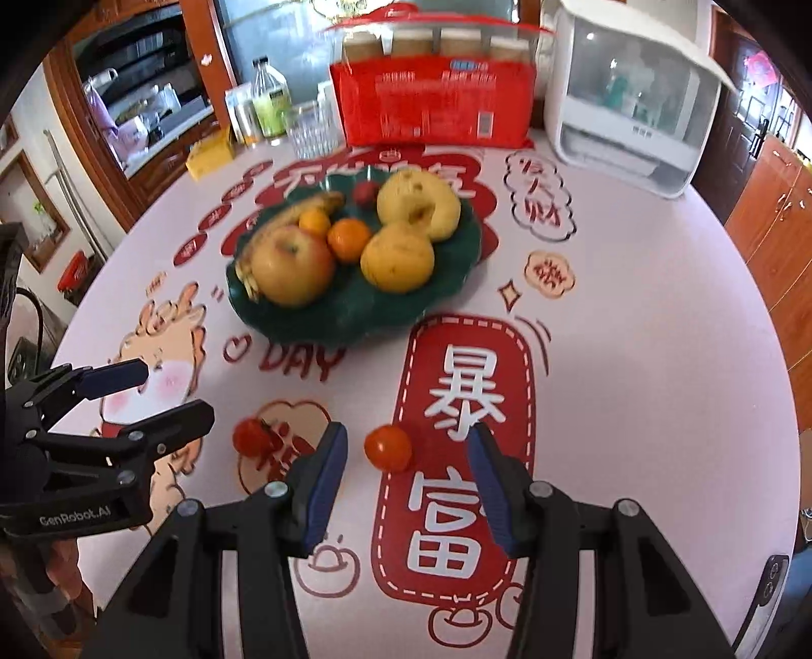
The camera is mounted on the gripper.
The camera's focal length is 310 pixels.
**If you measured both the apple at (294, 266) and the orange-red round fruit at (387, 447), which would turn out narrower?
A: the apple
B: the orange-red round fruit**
B

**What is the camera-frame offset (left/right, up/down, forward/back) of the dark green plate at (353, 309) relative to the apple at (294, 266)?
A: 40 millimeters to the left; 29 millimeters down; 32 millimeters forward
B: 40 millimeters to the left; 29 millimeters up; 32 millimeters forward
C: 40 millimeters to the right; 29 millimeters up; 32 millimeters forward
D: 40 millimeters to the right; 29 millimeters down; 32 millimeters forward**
D

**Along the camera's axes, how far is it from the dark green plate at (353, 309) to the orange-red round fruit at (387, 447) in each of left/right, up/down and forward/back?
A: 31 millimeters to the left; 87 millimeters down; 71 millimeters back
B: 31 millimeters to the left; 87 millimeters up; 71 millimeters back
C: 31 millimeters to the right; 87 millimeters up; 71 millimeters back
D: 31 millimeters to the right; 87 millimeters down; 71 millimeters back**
D

